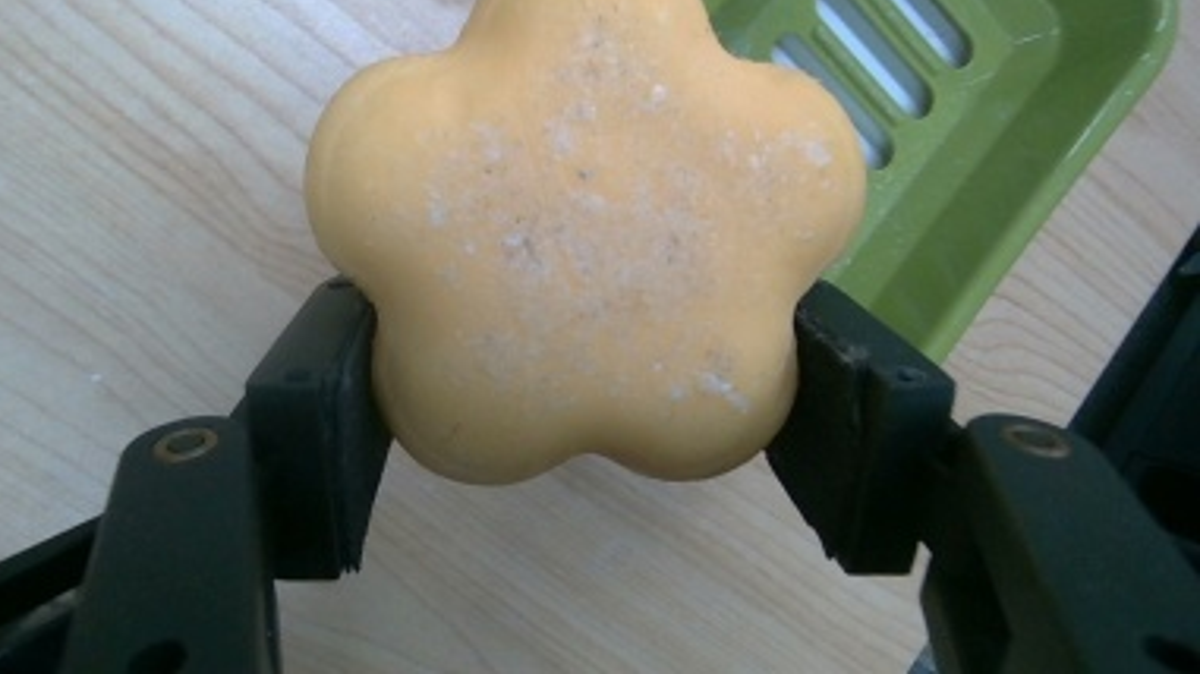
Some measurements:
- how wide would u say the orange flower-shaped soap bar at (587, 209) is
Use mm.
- 59 millimetres
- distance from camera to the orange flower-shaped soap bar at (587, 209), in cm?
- 7.0 centimetres
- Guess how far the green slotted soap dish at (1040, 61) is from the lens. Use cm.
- 17.4 centimetres
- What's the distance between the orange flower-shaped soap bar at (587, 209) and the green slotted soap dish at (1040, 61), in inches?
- 6.7 inches
